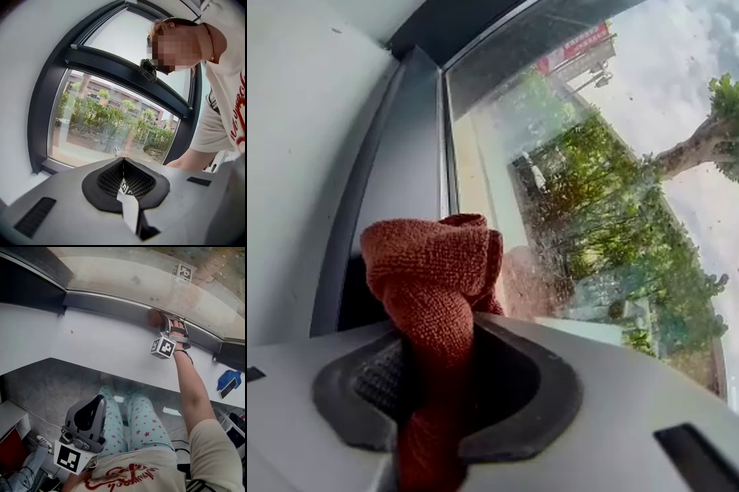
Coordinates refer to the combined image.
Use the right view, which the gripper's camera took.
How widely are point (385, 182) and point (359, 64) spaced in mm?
274

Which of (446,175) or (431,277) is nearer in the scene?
(431,277)

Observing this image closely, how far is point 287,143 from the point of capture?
10.0 centimetres

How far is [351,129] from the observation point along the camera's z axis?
160mm

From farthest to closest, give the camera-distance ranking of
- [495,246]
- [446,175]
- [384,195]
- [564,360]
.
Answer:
[446,175]
[384,195]
[495,246]
[564,360]

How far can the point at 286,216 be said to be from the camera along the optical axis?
0.317ft

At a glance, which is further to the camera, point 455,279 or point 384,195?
point 384,195

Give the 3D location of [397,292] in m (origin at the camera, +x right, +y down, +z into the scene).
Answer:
(-0.038, 0.020, 0.076)

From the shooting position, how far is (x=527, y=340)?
0.259ft

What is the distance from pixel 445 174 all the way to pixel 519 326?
0.17m

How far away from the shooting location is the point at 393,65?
0.26m

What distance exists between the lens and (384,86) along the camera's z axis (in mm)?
224

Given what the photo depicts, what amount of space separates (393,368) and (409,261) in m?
0.05

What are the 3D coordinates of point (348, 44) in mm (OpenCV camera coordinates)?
(-224, -327, 171)

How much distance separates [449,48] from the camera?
0.28m

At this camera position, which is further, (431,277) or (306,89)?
(306,89)

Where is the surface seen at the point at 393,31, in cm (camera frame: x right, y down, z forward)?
(-18.7, -44.4, 23.8)

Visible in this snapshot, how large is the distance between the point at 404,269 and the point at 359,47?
41.1 centimetres

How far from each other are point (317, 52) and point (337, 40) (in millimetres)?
73

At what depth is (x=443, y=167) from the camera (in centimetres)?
19.8

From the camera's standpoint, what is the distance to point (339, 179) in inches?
5.49

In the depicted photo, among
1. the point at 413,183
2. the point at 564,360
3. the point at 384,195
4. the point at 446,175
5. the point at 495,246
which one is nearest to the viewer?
the point at 564,360

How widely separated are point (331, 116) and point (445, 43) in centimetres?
31.2
